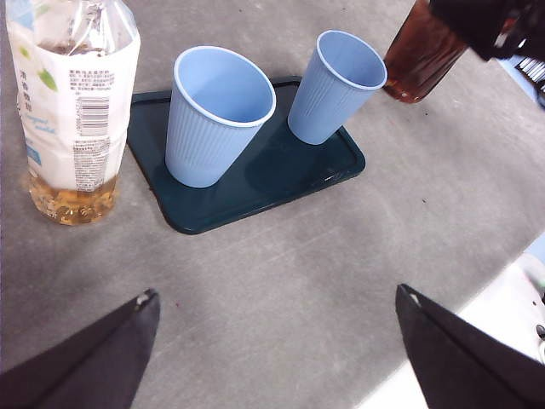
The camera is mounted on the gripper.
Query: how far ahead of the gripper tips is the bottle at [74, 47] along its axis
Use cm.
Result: Close to 10.0 centimeters.
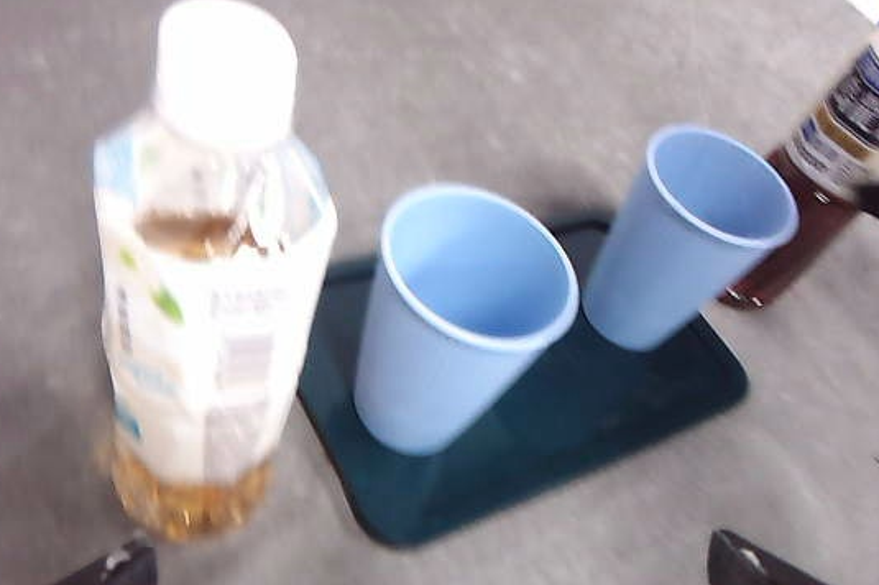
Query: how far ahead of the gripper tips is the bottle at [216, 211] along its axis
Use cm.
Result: Close to 8.7 centimeters.
